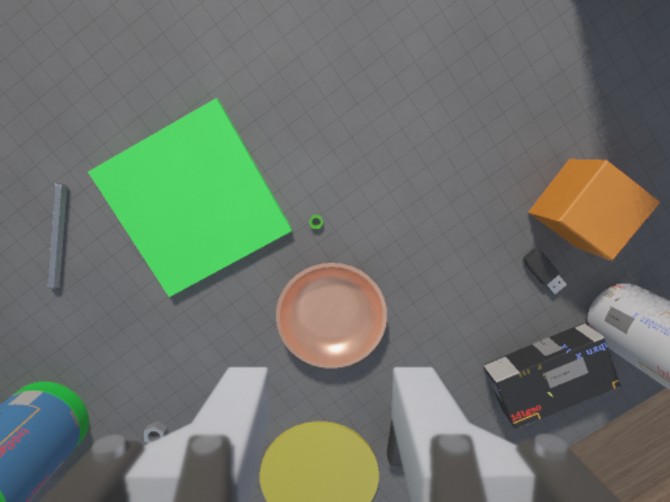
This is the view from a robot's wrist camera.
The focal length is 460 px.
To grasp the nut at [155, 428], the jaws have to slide left.
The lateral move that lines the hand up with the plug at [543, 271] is 16 centimeters to the right.
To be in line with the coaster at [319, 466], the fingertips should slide 1 centimeter to the left.
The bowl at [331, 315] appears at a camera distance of 37 centimeters.
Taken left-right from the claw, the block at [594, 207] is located 18 centimeters to the right.
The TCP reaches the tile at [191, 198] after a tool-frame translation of 10 centimeters to the left, 2 centimeters up and 25 centimeters forward.
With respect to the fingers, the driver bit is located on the left.
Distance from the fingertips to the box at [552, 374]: 31 centimeters.
